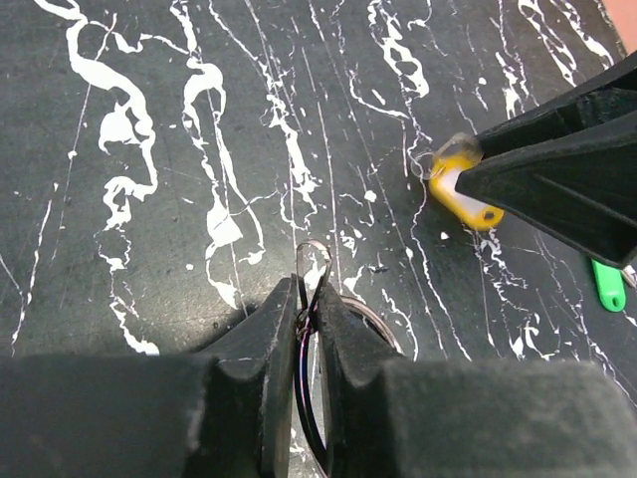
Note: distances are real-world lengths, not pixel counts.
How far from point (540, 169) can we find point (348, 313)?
0.120m

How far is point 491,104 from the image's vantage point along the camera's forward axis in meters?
0.262

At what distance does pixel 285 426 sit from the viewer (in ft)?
0.354

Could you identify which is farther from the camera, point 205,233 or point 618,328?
point 618,328

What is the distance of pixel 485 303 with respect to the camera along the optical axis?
21.4 centimetres

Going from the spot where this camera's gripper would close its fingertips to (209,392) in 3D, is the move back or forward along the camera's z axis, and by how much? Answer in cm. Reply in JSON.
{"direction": "back", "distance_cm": 10.8}

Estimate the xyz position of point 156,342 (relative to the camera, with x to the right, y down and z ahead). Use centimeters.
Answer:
(-6.0, 3.9, 15.1)

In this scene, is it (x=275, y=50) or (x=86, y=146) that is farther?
(x=275, y=50)

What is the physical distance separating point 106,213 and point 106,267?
0.073 feet

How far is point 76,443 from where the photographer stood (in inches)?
1.16

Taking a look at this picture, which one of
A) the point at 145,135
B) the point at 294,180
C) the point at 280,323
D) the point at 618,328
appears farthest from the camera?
the point at 618,328

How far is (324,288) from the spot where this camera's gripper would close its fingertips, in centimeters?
1.6

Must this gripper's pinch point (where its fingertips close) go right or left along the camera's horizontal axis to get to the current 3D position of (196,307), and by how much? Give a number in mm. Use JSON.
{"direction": "left", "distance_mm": 45}

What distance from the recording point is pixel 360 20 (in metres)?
0.239

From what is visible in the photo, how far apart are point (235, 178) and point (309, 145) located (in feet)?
0.145

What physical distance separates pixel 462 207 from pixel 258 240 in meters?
0.113

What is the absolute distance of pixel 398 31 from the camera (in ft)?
0.816

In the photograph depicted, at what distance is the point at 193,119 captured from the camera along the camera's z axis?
7.15 inches

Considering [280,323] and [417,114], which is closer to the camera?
[280,323]

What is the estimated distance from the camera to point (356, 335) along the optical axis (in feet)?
0.302

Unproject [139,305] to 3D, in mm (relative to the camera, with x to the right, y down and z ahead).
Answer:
(-67, 25, 152)

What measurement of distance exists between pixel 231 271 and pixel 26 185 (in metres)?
0.085

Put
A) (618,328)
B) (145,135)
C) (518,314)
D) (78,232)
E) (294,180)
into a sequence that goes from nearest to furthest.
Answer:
(78,232) → (145,135) → (294,180) → (518,314) → (618,328)

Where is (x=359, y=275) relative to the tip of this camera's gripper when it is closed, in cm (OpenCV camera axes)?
(2.6, -0.3, 4.1)

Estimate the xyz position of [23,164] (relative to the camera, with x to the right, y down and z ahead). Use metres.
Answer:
(-0.113, -0.030, 0.151)

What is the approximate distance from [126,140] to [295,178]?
3.03 inches

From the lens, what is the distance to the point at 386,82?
23.3 centimetres
